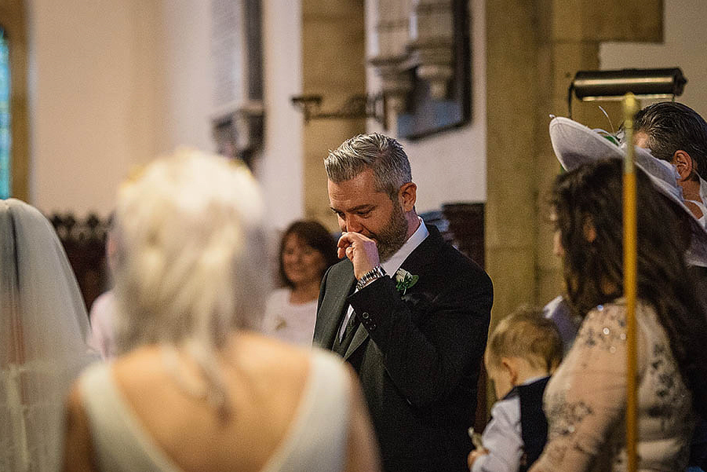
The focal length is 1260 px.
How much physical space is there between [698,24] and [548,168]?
1063mm

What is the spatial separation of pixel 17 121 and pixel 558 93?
10.0 m

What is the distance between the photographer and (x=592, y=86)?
5.27 metres

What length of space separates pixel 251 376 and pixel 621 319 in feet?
2.74

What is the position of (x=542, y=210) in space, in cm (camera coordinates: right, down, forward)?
(100, -14, 668)

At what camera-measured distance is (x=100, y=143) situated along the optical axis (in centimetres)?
1505

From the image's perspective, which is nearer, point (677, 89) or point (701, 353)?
point (701, 353)

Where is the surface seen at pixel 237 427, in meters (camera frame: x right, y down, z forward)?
(-0.18, 0.30, 1.99)

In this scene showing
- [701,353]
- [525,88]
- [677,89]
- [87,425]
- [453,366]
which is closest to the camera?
[87,425]

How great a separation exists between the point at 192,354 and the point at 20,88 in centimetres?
1387

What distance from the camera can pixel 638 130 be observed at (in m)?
3.72

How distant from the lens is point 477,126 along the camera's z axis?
24.0 feet

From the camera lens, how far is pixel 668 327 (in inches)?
99.3

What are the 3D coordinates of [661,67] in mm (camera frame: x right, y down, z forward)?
(1417, -771, 5751)

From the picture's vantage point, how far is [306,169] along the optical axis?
10.2m

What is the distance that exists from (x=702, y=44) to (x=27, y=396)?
4218mm

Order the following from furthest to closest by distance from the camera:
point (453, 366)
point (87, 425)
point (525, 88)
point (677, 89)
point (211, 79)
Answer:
point (211, 79) > point (525, 88) > point (677, 89) > point (453, 366) > point (87, 425)

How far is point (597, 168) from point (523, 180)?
4183 millimetres

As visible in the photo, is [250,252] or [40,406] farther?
[40,406]

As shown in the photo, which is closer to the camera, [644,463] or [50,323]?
[644,463]

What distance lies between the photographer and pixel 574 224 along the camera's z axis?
8.50 feet

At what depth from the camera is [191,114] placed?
14.0m

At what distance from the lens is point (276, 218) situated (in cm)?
1130
